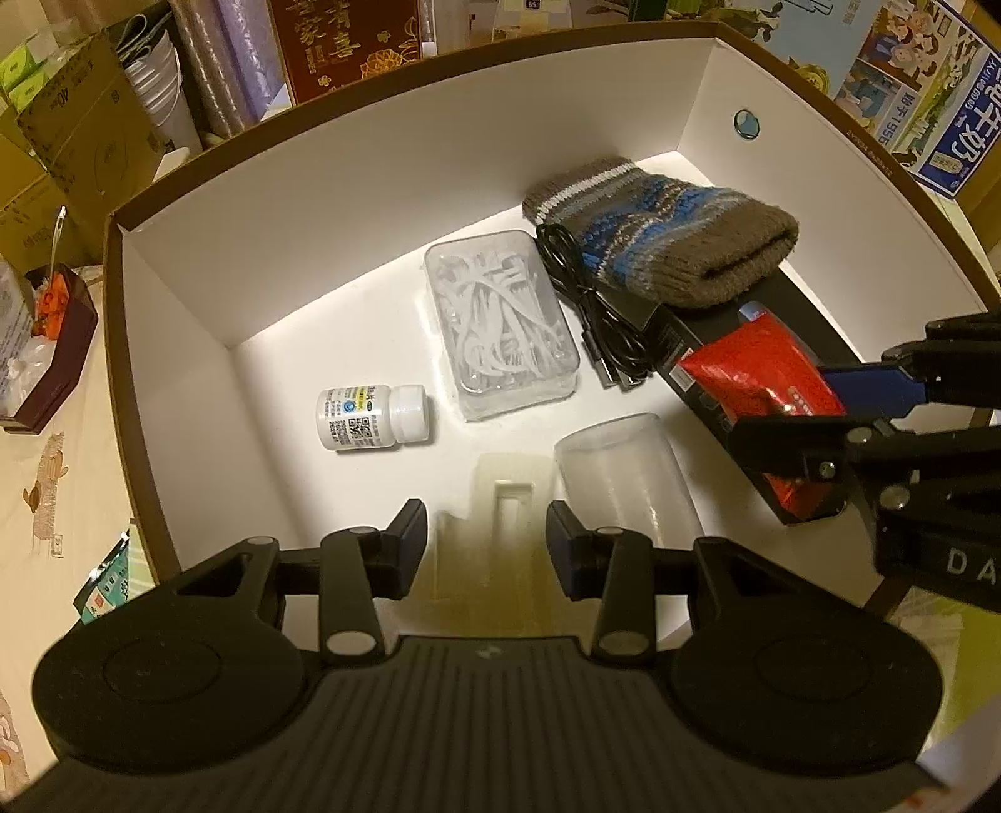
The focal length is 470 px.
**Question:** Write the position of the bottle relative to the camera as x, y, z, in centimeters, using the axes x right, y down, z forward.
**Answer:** -4.7, 0.8, 19.3

